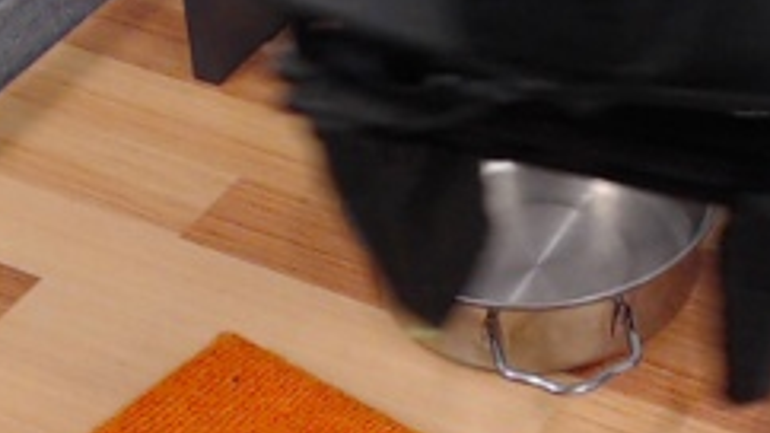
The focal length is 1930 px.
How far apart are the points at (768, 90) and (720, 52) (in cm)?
1.0
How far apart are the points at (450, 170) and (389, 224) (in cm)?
1.6
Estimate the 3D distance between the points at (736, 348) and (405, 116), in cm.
6.2
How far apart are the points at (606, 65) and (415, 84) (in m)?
0.041
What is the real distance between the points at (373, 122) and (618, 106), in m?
0.037
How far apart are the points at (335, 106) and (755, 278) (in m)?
0.068
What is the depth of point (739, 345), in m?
0.299
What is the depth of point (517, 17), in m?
0.265
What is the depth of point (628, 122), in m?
0.287
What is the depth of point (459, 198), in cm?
32.3
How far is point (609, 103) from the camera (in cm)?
29.0
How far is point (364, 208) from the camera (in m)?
0.305
